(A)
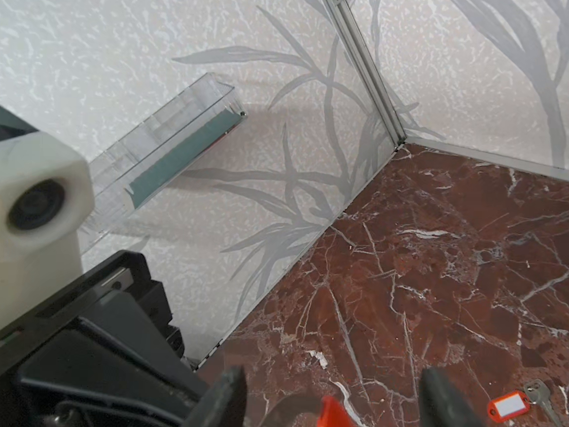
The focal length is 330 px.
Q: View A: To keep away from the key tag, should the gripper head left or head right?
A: left
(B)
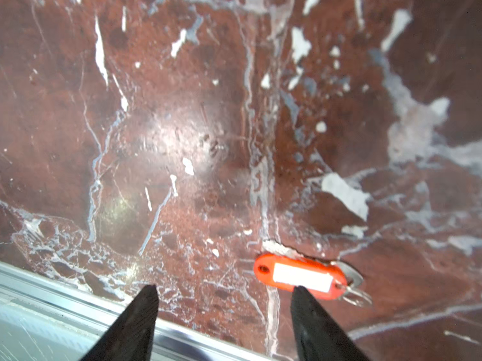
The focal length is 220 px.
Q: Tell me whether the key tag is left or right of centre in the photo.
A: right
